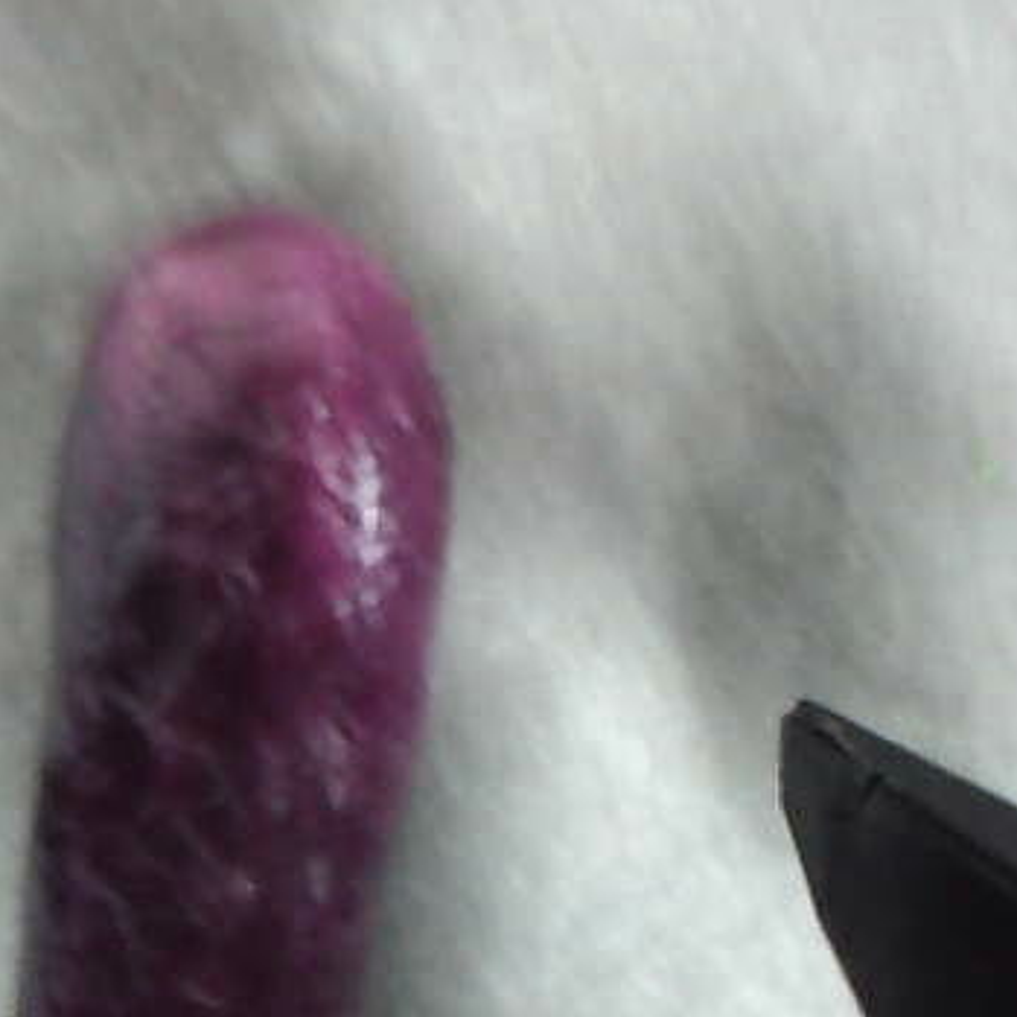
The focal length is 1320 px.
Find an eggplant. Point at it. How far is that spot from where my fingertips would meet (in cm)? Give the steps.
Where the fingertips would meet: at (338, 753), depth ≈ 13.3 cm
Eggplant: at (249, 540), depth ≈ 13.3 cm
Forward = object depth − fingertip depth = 13.3 − 13.3 = 0.0 cm
Right of the fingertips ≈ -0.9 cm
Down from the fingertips ≈ -2.1 cm
Distance = √(forward² + right² + down²) = √(0.0² + (-0.9)² + (-2.1)²) = 2.3 cm
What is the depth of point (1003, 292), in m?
0.159
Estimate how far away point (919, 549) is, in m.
0.159
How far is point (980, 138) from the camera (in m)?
0.159
